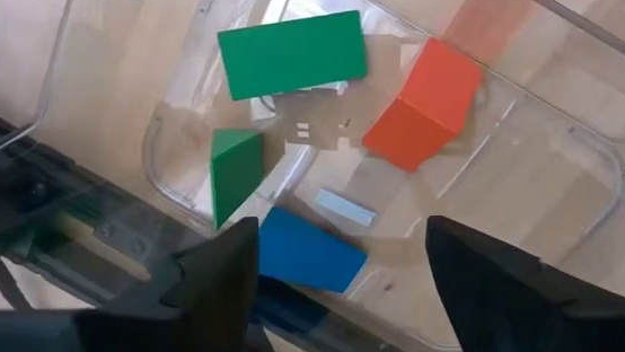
1. Where along the depth axis is the surface at (411, 150), counting from the camera (cm)? A rough figure will do.
Approx. 17 cm.
2. Tell me how far it is between the surface at (71, 76) and the surface at (210, 78). I need it in cm. A rough figure will do.
Approx. 8 cm.
3. In three-dimensional space, how far apart are the surface at (518, 86) and the surface at (19, 246) (cm)? A rough figure will do.
Approx. 30 cm.
4. The surface at (53, 1) and the surface at (411, 150): distance (cm)? A rough figure will do.
Approx. 21 cm.
5. What's the depth to the surface at (19, 246) (cm)? A rough figure will do.
Approx. 22 cm.
